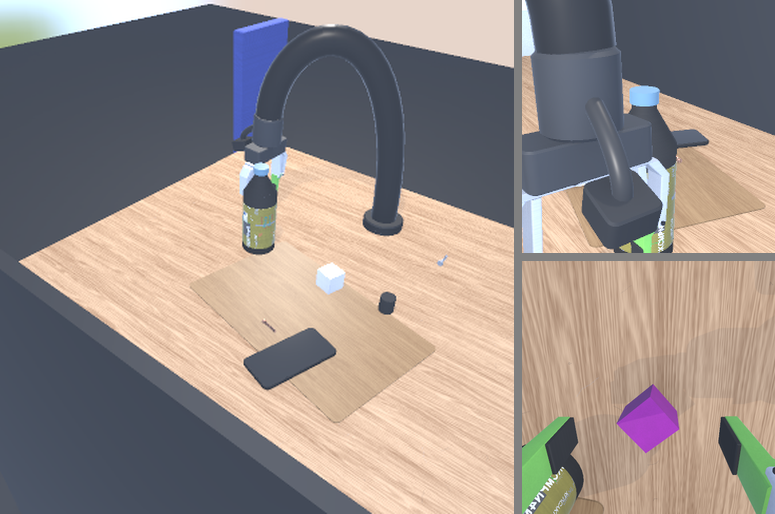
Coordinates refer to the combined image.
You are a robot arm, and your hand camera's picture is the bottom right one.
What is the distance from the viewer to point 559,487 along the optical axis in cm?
14.8

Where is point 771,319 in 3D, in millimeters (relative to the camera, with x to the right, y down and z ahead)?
(85, -47, 129)

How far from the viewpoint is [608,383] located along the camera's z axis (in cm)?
15.3

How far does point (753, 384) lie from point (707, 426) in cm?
4.8

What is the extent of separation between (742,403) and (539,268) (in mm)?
174

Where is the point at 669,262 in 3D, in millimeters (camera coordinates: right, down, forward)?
(14, -81, 125)

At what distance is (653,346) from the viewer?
0.465 ft

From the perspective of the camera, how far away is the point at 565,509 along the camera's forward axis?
0.149m

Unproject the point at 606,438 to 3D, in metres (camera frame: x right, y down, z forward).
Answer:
(-0.036, 0.044, 0.168)

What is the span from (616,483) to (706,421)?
0.333 feet

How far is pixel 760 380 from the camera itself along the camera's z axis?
0.466 ft

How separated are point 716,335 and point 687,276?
1.71 inches

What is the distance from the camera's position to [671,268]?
126mm

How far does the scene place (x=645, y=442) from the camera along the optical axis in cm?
13.2

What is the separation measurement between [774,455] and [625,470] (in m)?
0.131

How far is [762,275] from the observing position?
0.122m

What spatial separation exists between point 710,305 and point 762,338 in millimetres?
44

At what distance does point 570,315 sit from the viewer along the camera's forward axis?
141 millimetres

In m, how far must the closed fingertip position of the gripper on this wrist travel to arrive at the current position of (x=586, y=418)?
0.071
